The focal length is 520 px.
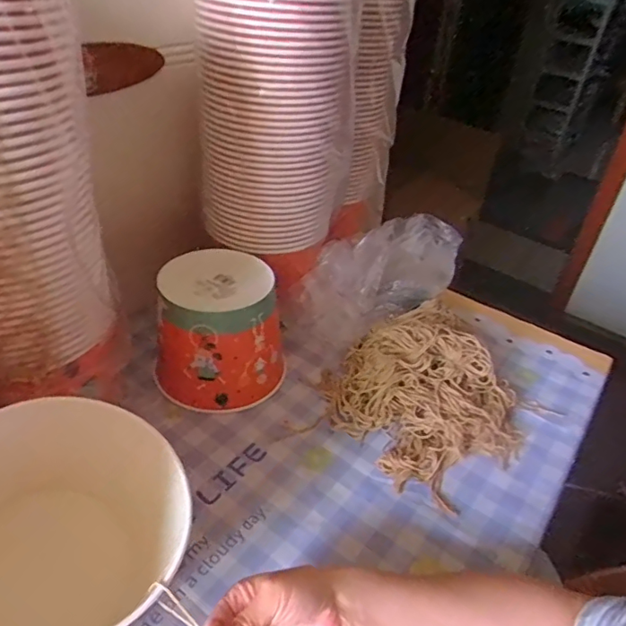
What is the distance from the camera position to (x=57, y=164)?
371 mm

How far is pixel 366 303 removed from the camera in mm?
733

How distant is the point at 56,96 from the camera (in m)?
0.352

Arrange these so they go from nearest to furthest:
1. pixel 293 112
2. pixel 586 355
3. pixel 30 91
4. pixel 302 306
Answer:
1. pixel 30 91
2. pixel 293 112
3. pixel 302 306
4. pixel 586 355

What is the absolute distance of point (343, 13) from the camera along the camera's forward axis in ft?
1.767

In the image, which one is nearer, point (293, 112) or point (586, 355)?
point (293, 112)

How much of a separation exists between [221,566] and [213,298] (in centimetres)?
27.0

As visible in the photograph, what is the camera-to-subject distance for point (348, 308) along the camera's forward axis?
71.1 centimetres

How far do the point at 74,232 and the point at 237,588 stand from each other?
295 mm

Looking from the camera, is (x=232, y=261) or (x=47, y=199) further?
(x=232, y=261)

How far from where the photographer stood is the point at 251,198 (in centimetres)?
64.2

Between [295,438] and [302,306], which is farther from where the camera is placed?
[302,306]

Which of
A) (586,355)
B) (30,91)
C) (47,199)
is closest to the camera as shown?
(30,91)

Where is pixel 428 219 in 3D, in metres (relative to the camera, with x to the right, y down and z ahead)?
(0.187, -0.152, 0.850)

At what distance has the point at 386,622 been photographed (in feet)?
1.250

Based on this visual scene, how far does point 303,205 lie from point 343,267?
104 mm

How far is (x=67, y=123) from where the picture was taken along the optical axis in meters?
0.364

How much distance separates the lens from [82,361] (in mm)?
504

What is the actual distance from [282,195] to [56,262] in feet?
1.001

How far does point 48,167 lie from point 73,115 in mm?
42

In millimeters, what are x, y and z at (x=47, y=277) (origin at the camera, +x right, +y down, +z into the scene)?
(-211, -28, 416)

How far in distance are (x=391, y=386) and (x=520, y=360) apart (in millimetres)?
264

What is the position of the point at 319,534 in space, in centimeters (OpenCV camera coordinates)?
(0.6, 21.3, 50.2)
